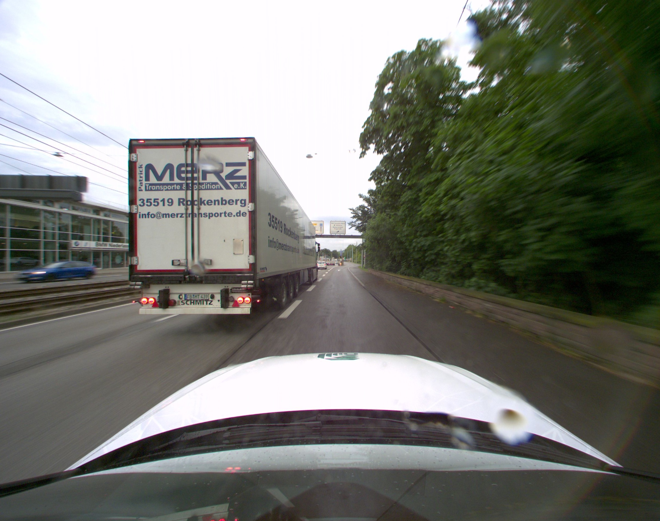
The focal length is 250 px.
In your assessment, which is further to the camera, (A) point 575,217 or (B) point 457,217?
(B) point 457,217

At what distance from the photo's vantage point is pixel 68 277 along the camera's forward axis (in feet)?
58.9

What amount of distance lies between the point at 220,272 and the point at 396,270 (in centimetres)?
1602

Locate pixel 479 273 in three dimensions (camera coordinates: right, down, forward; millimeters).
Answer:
(4948, 481, 8448)

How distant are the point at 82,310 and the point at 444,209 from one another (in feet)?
39.6

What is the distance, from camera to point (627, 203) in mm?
3717

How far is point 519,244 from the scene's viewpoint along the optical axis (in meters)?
5.66

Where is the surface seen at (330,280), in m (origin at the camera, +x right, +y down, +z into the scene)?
(-0.34, 1.63, 18.68)

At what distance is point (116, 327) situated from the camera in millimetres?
5897

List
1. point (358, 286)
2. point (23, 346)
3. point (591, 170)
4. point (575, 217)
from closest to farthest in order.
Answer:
point (575, 217) < point (23, 346) < point (591, 170) < point (358, 286)

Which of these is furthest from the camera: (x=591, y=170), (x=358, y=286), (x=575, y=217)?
(x=358, y=286)

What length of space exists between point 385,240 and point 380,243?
2.79 metres

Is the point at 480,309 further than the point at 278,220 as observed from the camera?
No

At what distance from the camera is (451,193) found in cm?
879

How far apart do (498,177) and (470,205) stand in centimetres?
210

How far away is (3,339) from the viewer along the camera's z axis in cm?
489

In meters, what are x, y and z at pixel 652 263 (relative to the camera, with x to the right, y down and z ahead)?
(6.71, 0.09, 5.22)

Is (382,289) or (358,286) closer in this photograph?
(382,289)

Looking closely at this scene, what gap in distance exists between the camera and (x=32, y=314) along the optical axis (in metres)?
6.58

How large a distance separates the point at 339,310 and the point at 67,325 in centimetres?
681

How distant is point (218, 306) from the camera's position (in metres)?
4.42

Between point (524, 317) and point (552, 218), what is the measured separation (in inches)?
83.1

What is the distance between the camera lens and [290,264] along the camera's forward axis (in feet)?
28.7
